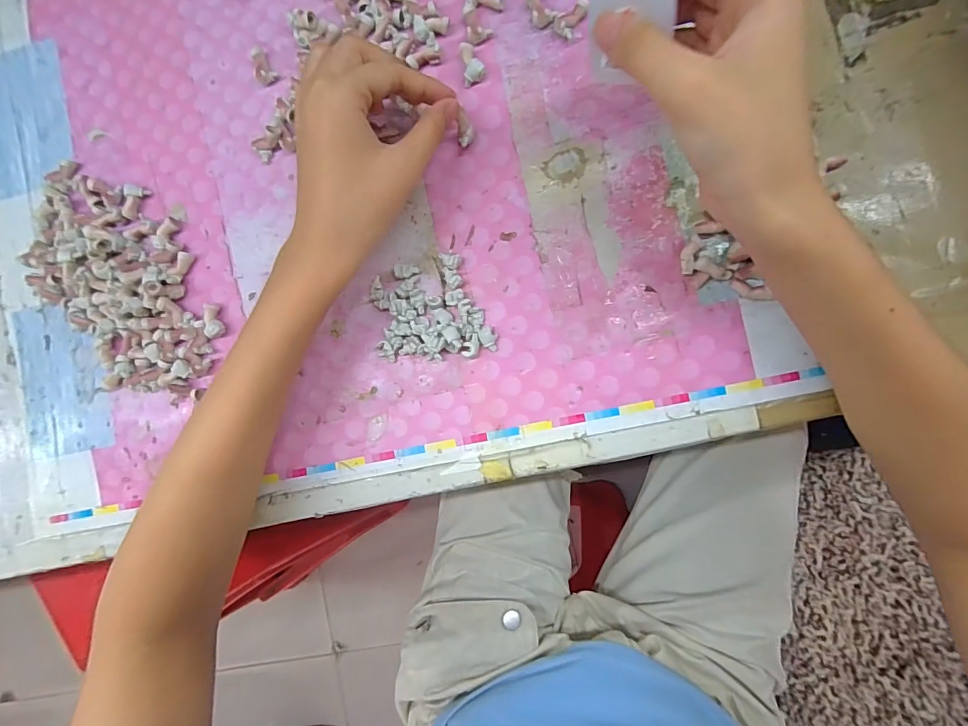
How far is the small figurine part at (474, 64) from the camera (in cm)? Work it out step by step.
Edge pixels: (464, 42), (471, 87)
Actual span ≈ 2.8 cm
Span in the image = √((471 - 464)² + (87 - 42)²) = 46 px
Focal length ≈ 440 px
Depth = focal length × actual span / span in the image = 440 × 2.8 / 46 = 26.8 cm
